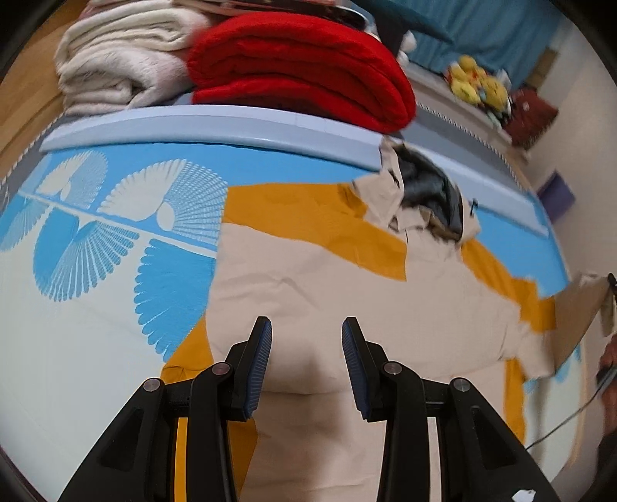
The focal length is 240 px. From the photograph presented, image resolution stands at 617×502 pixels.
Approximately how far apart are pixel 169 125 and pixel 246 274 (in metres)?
0.388

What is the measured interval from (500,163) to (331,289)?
1173mm

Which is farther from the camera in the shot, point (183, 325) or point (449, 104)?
point (449, 104)

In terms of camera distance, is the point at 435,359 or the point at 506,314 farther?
the point at 506,314

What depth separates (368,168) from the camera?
1.482 ft

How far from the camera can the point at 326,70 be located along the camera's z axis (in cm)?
38.8

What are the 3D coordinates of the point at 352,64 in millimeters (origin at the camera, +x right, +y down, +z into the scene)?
(93, -406, 358)

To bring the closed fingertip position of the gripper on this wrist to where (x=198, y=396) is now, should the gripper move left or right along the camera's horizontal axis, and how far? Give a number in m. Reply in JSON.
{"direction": "left", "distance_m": 0.035}

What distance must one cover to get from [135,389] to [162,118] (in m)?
0.504

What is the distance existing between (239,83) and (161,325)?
51.5 centimetres

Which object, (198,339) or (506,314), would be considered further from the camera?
(506,314)

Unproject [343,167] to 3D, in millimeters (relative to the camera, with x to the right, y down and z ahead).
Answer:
(71, -187, 441)

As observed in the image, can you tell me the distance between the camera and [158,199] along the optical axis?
316mm

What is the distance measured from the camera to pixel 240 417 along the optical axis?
0.065m

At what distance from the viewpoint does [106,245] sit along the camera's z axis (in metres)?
0.260

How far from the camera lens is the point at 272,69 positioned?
0.392 m

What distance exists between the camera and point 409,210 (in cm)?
38.7

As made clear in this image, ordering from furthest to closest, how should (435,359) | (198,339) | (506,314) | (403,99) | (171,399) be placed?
(403,99)
(506,314)
(435,359)
(198,339)
(171,399)

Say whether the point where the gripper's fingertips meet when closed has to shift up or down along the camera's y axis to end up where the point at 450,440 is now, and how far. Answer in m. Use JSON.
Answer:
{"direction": "down", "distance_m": 0.022}

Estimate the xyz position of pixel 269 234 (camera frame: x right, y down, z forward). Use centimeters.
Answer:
(-4.6, -3.3, 28.7)

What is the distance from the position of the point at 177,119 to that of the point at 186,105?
5.9 centimetres

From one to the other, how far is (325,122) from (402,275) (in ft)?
1.262

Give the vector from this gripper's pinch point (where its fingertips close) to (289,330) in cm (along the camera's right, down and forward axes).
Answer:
(-2.0, 4.0, 12.4)

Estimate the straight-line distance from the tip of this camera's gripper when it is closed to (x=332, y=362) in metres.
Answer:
0.146

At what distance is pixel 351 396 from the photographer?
9.24 inches

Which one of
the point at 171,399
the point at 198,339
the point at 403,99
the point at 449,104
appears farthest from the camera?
the point at 449,104

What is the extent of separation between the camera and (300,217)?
1.050 ft
